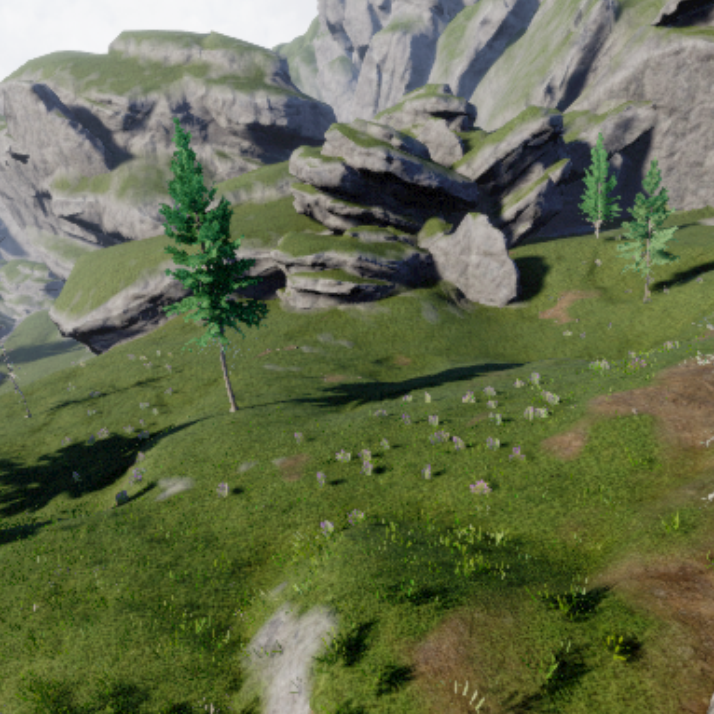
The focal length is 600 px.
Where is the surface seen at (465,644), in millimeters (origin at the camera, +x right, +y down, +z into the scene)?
(2339, 6304, 12623)

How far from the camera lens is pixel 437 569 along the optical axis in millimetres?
15563

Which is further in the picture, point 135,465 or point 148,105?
point 148,105

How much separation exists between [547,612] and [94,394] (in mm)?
37482

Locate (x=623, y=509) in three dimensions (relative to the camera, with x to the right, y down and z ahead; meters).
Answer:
(8.33, 4.88, 18.85)

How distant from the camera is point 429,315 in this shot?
54.4 m

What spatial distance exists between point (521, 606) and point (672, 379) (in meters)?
16.0

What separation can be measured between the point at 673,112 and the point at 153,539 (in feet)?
239

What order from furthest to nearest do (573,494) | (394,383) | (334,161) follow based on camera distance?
(334,161) → (394,383) → (573,494)

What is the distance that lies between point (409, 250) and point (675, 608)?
50.2 metres

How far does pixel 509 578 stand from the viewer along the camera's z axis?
15.6 meters

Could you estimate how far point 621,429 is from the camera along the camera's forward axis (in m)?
23.0

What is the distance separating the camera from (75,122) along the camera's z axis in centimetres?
7408

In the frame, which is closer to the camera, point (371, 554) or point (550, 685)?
point (550, 685)

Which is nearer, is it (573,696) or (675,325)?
(573,696)

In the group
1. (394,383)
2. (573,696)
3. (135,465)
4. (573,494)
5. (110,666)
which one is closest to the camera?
(573,696)

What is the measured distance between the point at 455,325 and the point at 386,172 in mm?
17168

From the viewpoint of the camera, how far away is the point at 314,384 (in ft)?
131

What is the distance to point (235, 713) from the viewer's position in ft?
44.4

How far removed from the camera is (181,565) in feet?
64.6

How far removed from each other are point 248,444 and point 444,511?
37.6 feet

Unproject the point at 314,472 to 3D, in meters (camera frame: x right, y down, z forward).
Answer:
(-1.87, 4.97, 24.82)

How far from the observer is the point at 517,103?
8247 centimetres
